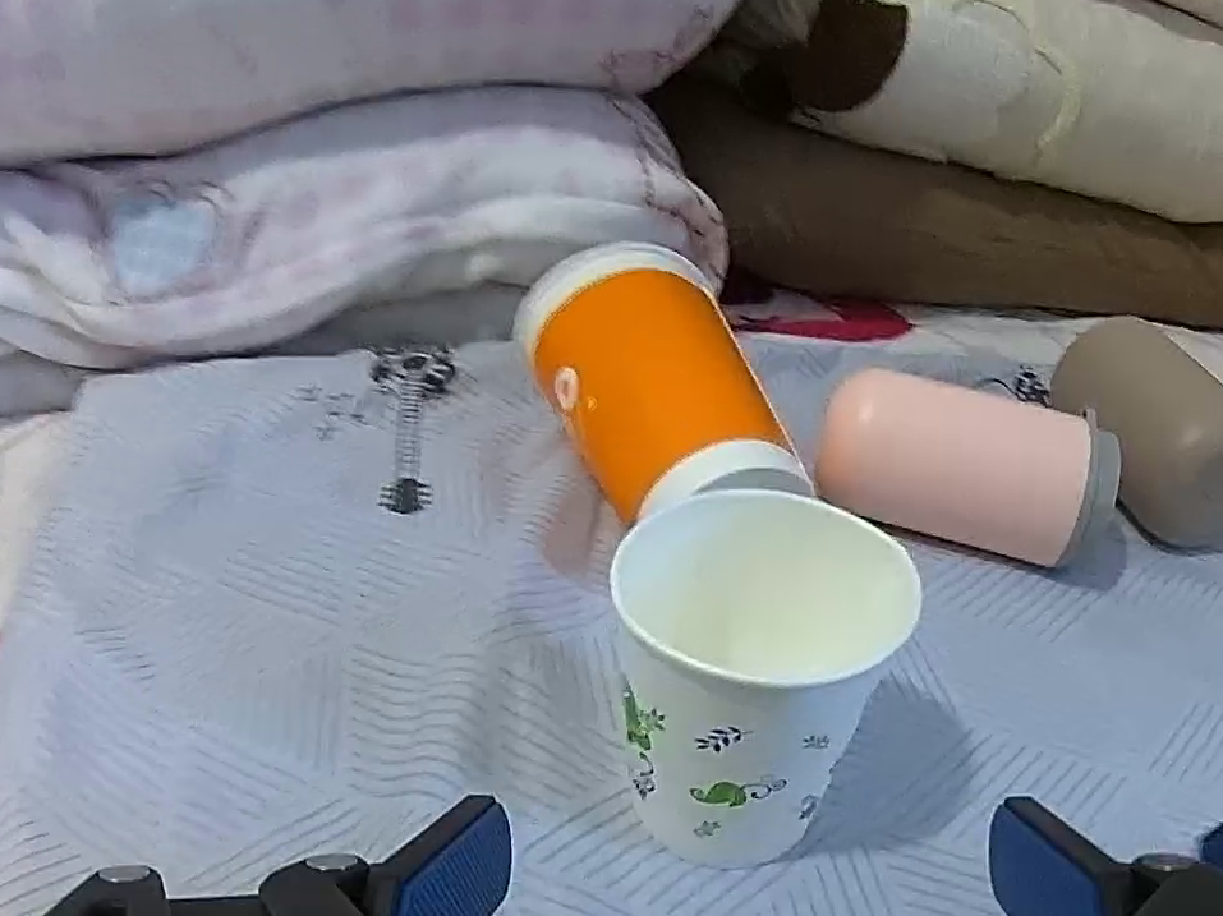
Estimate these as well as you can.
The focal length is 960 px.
Tip to tip, the pink cylinder seen at x=973, y=466 measures about 11.7 cm.
The true width of the pink cylinder seen at x=973, y=466 is 6.0 cm.
The orange cup seen at x=633, y=351 lies at a distance from the pink cylinder seen at x=973, y=466 of about 13.3 cm.
In this image, the depth of the pink cylinder seen at x=973, y=466 is roughly 35.2 cm.
